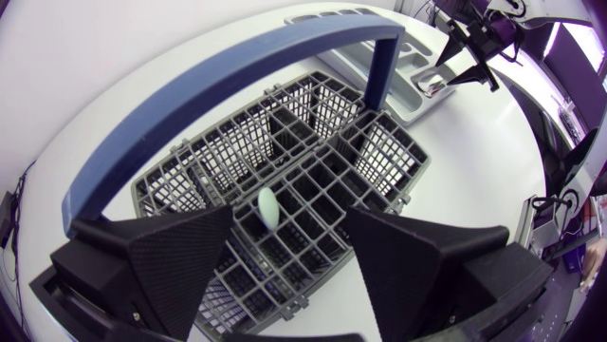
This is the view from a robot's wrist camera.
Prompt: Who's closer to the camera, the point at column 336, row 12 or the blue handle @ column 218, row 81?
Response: blue handle @ column 218, row 81

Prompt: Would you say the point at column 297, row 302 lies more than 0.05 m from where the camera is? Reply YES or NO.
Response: YES.

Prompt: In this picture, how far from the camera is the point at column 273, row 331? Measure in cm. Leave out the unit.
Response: 18.0

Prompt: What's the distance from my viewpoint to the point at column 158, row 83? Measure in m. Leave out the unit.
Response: 0.399

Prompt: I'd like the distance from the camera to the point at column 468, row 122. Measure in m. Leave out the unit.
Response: 0.345

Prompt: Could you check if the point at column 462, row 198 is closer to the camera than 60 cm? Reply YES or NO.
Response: YES.

